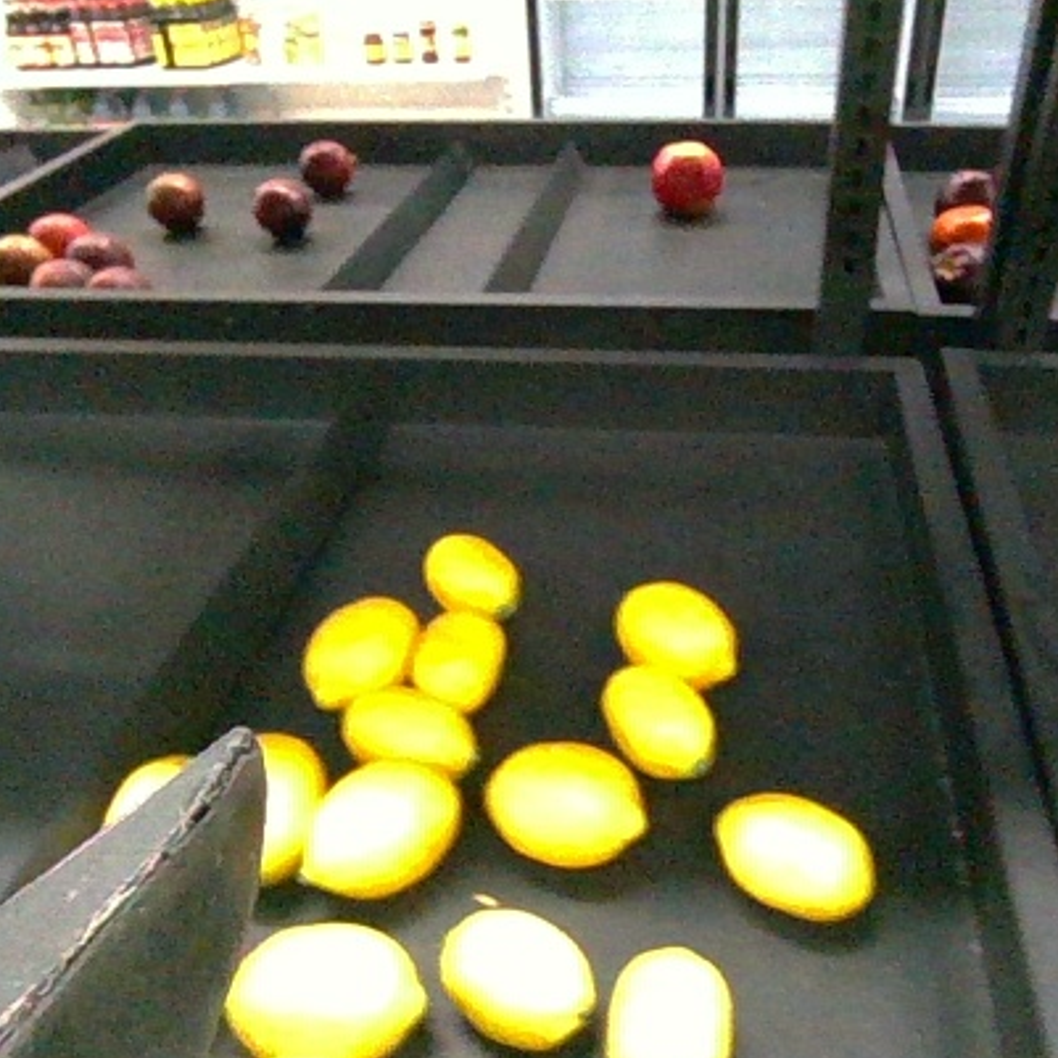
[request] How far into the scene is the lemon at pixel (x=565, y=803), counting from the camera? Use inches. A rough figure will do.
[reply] The camera is 22 in from the lemon at pixel (x=565, y=803).
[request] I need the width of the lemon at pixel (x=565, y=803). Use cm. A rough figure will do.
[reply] About 9 cm across.
